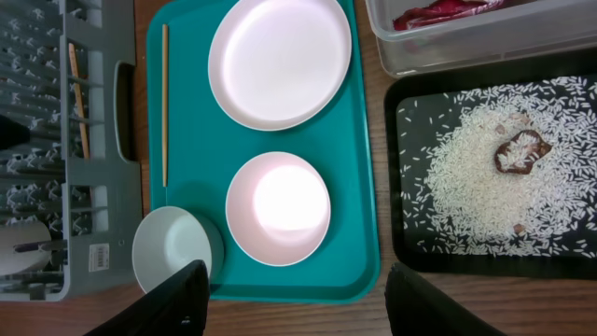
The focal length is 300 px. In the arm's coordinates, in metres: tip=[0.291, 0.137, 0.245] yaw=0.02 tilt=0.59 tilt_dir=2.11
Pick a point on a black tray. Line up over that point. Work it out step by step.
Black tray: at (401, 140)
Where the gripper would land: (368, 214)
Gap right in the image ≈ 0.035 m
Gap up in the image ≈ 0.080 m
Image right, in the arm's axes = (cos(yaw), sin(yaw)) = (cos(0.02), sin(0.02)) = (1.000, 0.020)
Image up, in the arm's axes = (-sin(yaw), cos(yaw)) = (-0.020, 1.000)
Move = gap right × image right + gap up × image up = 0.035 × (1.000, 0.020) + 0.080 × (-0.020, 1.000) = (0.033, 0.081) m
New position = tip + move = (0.291, 0.137) + (0.033, 0.081) = (0.324, 0.218) m
Distance to move = √(0.033² + 0.081²) = 0.087 m
Lined up before moving (within 0.02 m)? 0.087 ≥ 0.02, so no
